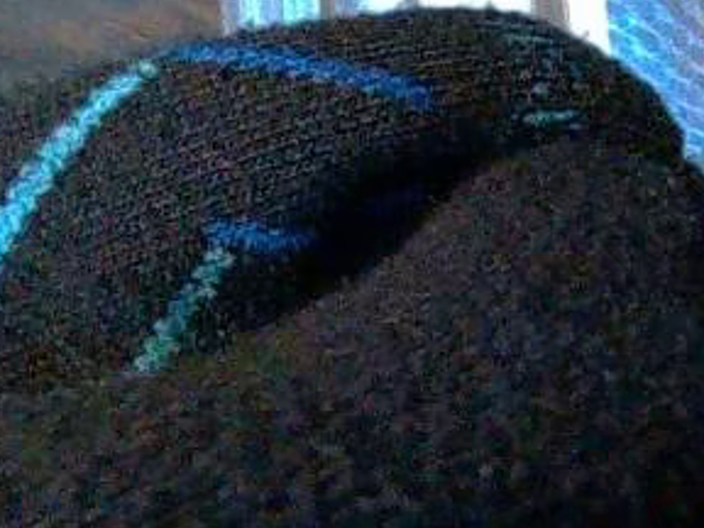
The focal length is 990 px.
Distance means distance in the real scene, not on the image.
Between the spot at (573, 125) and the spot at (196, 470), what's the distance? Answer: 1.4in
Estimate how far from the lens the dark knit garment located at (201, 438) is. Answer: 2.1in
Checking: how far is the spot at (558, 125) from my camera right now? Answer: 2.7in
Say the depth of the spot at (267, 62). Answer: 2.7in
